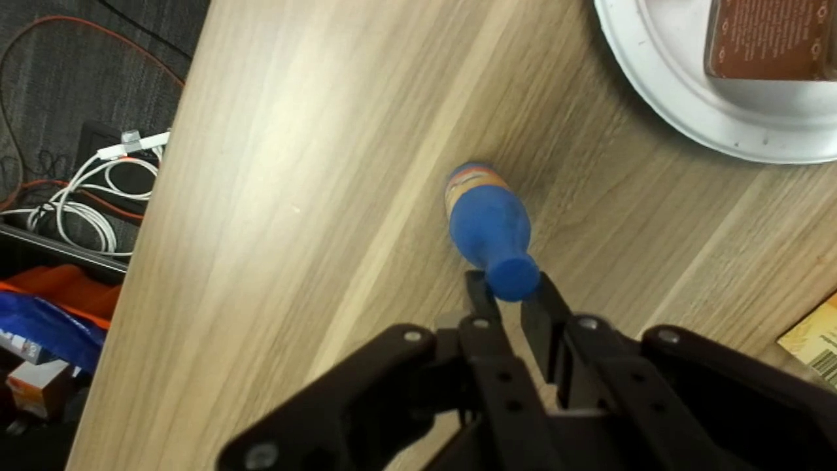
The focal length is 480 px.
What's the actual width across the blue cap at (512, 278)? Around 1.6 centimetres, I'd say.
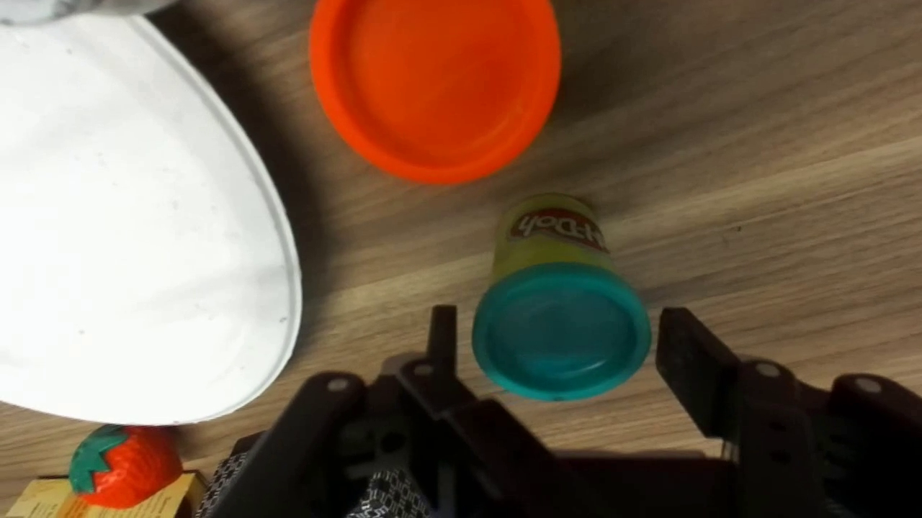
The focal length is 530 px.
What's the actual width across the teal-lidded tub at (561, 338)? Around 4.3 centimetres, I'd say.
